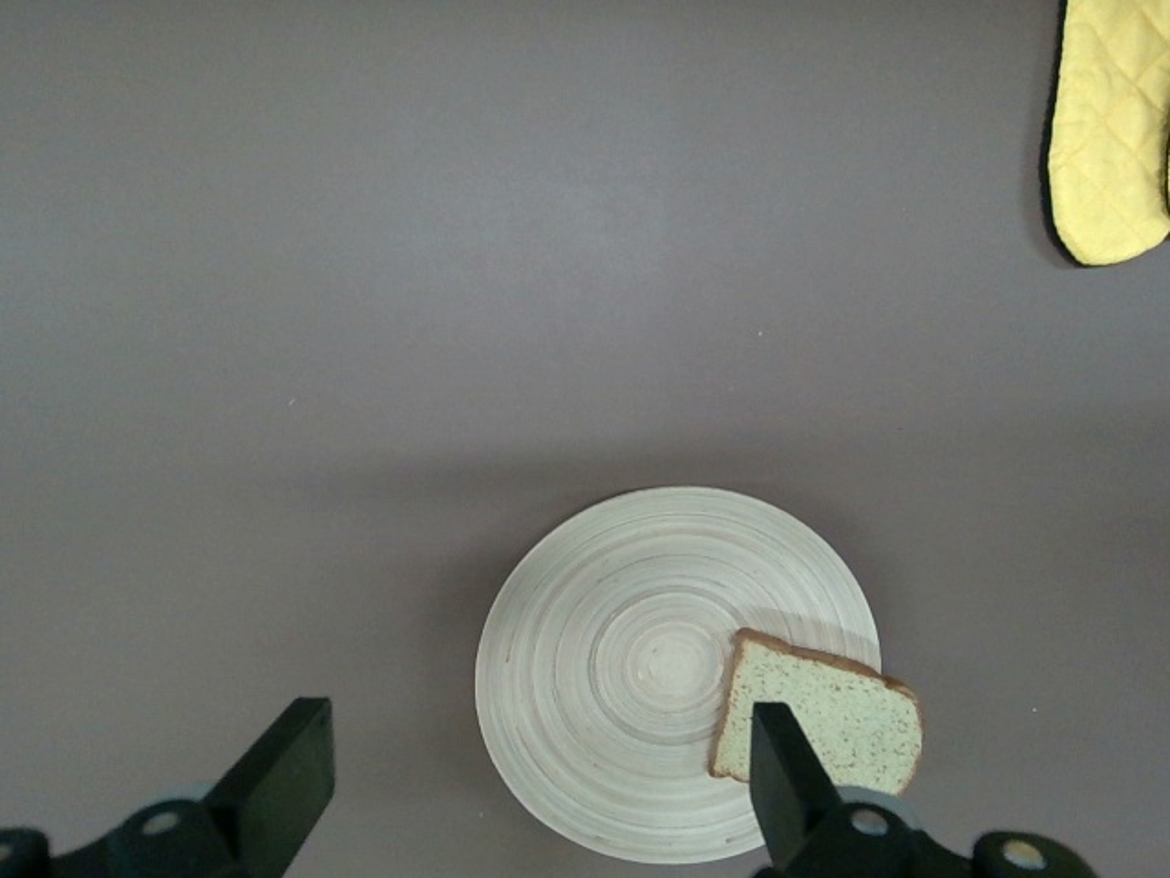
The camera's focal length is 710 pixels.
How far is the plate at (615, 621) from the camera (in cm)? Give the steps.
True span ≈ 30.2 cm
Edges: (554, 830), (772, 507)
Apparent span = √((772 − 554)² + (830 − 507)²) = 390 px
Depth = focal length × true span / apparent span = 710 × 30.2 / 390 = 55.0 cm
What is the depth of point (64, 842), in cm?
56.2
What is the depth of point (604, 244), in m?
0.50
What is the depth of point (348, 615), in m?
0.54
